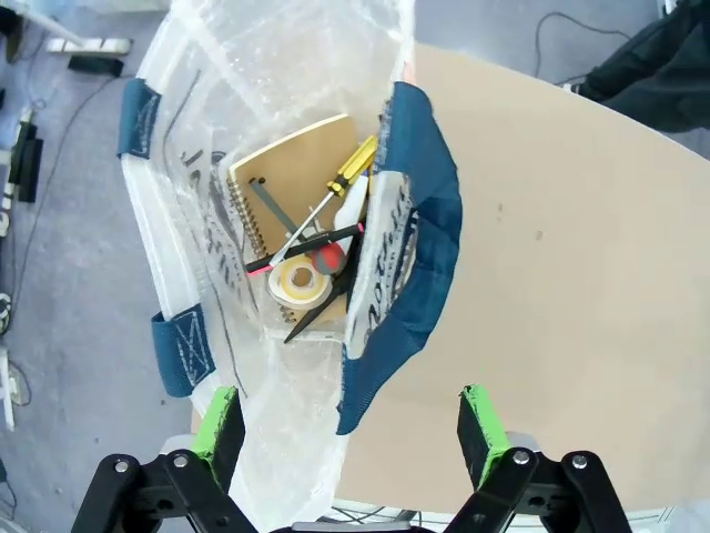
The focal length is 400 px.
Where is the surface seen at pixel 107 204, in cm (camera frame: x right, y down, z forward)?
(-98.1, -26.6, 137.5)

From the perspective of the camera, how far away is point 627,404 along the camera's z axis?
1.520 ft

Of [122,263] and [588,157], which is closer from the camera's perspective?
[588,157]

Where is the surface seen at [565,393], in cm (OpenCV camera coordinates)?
(27.8, 16.1, 46.5)

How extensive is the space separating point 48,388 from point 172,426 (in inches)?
29.43

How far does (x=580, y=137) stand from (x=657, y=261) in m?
0.20

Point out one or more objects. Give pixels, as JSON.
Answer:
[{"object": "tan notebook", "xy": [296, 183]}]

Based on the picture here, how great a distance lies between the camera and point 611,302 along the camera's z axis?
1.471 feet

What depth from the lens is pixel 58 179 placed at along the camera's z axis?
137.9cm

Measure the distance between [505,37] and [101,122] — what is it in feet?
5.28

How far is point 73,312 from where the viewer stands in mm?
1443

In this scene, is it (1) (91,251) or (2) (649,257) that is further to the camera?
(1) (91,251)

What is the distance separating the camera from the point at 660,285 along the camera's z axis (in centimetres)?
44.2

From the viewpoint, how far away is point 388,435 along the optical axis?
48.2 centimetres

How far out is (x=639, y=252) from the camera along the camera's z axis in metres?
0.44

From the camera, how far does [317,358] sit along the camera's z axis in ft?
1.50

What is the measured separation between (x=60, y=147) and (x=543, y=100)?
5.936ft

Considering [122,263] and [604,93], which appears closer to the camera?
[604,93]
